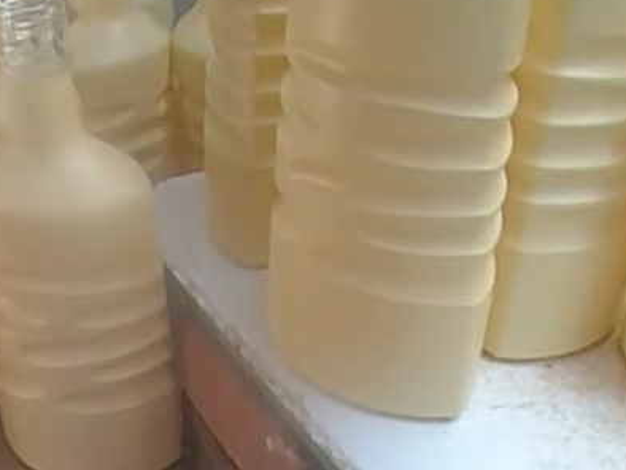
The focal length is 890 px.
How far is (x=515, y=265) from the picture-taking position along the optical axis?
363 mm

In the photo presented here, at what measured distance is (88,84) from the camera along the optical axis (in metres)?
0.520

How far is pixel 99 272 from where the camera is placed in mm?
409

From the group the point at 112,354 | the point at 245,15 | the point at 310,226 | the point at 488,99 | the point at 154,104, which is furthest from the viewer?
the point at 154,104

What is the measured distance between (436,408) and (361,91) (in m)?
0.129

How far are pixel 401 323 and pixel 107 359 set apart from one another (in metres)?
0.164

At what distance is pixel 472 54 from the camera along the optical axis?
0.941 feet

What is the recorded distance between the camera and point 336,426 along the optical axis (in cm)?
35.7

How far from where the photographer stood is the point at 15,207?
39.4 centimetres

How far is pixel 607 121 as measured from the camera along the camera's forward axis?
0.341m

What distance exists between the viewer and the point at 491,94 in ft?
0.966

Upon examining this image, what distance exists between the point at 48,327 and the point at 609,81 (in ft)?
0.878

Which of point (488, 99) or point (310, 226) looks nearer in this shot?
point (488, 99)

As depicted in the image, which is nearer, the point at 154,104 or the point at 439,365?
the point at 439,365

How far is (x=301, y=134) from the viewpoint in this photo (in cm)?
33.2

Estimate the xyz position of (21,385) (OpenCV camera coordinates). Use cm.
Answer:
(-14.8, 7.7, 44.8)

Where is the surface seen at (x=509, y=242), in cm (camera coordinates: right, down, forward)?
(7.5, 0.2, 35.8)

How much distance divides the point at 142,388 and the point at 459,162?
0.226m

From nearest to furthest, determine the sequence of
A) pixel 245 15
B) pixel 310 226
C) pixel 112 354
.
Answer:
pixel 310 226, pixel 245 15, pixel 112 354

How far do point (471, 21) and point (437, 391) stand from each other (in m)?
0.144

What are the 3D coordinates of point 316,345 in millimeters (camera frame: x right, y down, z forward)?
(1, 44, 366)

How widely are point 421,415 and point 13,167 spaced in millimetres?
206

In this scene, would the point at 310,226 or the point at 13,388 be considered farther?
the point at 13,388
